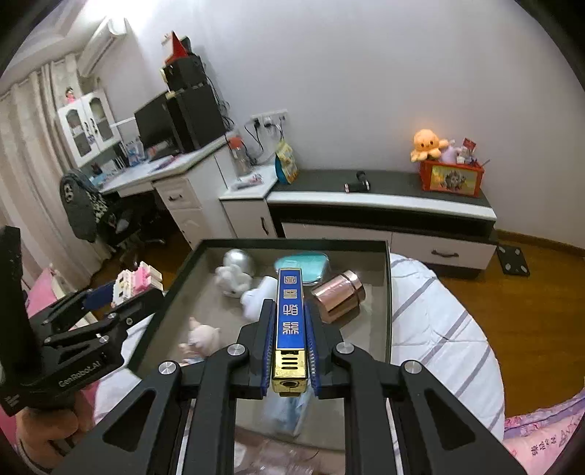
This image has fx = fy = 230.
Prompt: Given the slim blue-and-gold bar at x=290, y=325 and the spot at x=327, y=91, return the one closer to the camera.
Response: The slim blue-and-gold bar at x=290, y=325 is the nearer one.

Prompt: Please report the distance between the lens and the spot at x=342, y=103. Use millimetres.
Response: About 977 mm from the camera.

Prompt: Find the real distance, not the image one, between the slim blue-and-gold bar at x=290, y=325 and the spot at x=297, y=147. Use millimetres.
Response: approx 1336 mm

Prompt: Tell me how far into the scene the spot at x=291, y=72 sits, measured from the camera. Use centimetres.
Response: Approximately 93.1 cm.

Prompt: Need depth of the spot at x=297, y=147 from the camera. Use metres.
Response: 1.260 m from the camera.

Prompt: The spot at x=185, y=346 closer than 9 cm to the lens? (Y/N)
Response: N

